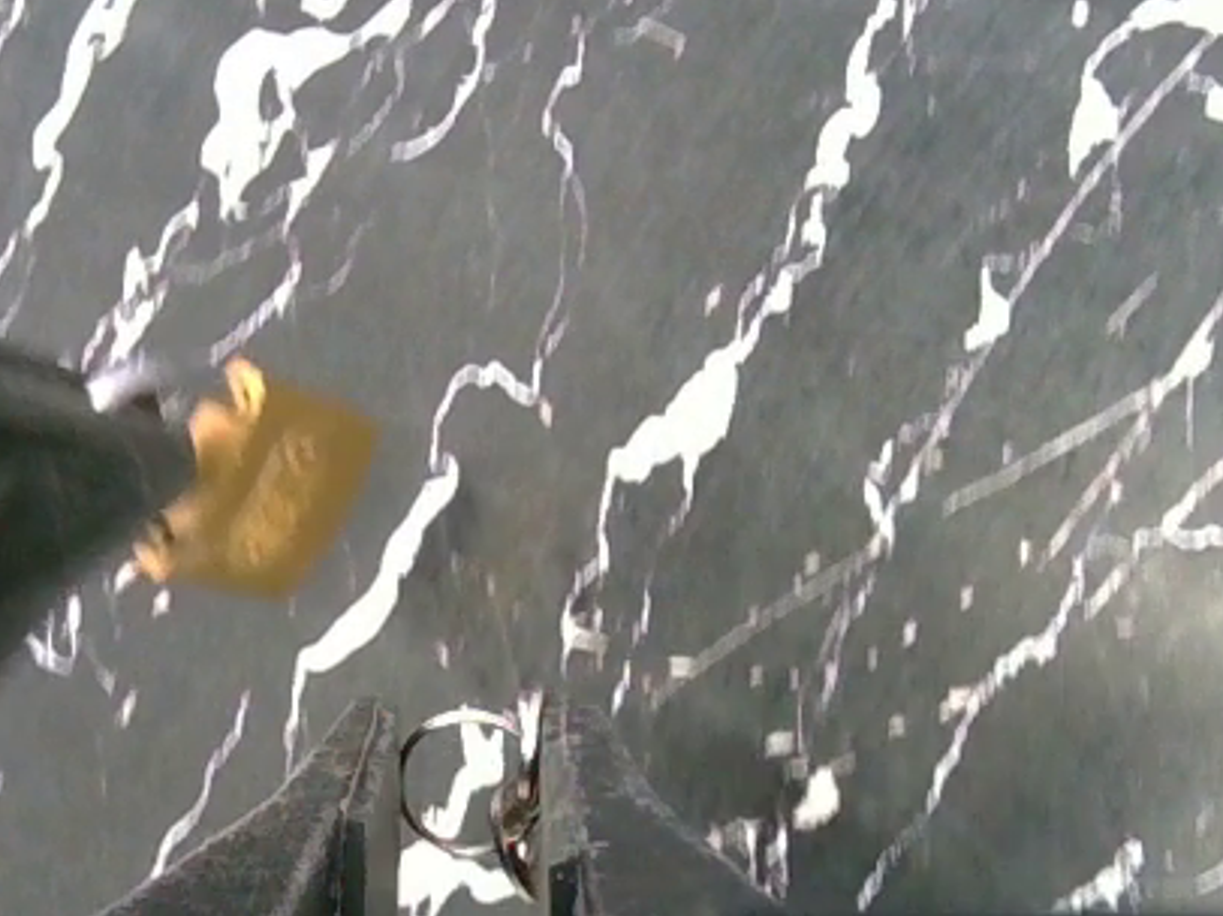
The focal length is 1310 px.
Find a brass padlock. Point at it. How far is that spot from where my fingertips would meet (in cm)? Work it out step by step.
Where the fingertips would meet: at (472, 729), depth: about 14.9 cm
Brass padlock: at (287, 441), depth: about 21.3 cm
Ahead = object depth - fingertip depth = 21.3 - 14.9 = 6.4 cm
Right of the fingertips: about -3.4 cm
Down from the fingertips: about -3.9 cm
Distance = sqrt(ahead^2 + right^2 + down^2) = sqrt(6.4^2 + (-3.4)^2 + (-3.9)^2) = 8.2 cm
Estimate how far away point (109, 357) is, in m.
0.290
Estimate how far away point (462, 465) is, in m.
0.248
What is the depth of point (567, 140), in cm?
24.7
